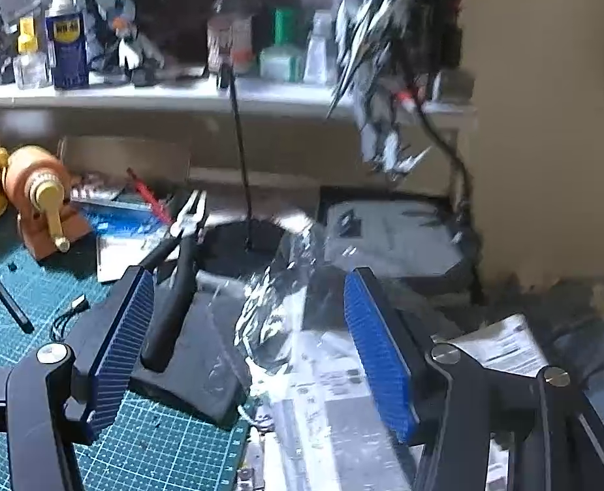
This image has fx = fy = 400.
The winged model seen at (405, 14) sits 24.4 cm from the camera.
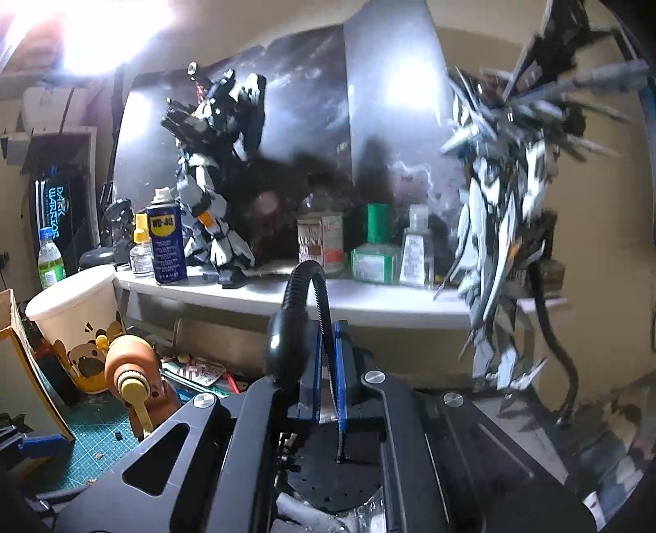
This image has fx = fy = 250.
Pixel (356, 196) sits 29.0 cm from the camera.
